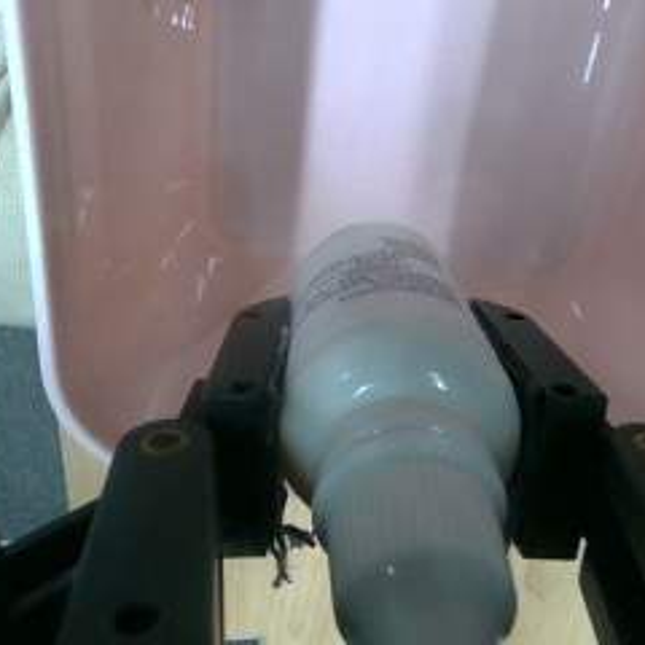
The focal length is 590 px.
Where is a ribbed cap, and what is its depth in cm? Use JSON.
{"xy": [415, 565], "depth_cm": 5.7}
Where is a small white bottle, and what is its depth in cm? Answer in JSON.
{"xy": [396, 391], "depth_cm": 7.4}
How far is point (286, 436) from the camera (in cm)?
7.9
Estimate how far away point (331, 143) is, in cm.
21.1
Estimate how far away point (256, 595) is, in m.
0.320
